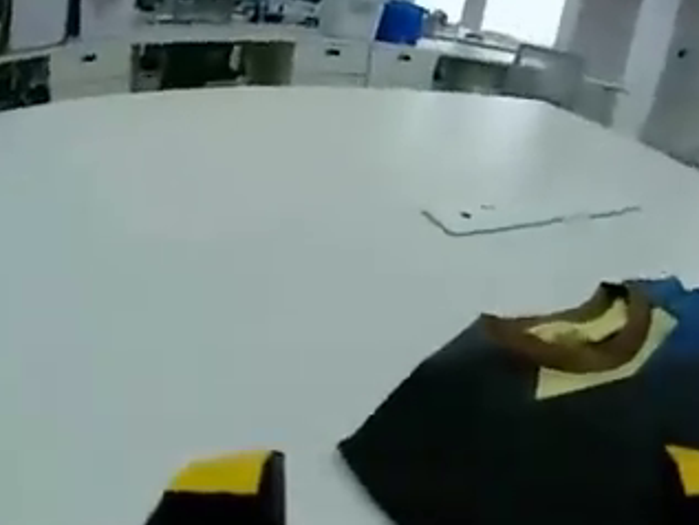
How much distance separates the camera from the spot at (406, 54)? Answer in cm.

230.8 centimetres.

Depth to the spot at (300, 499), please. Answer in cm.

16.6 centimetres.

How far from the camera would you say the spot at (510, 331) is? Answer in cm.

25.1 centimetres.

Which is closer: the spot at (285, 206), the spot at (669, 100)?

The spot at (285, 206).

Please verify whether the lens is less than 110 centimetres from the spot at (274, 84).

No.

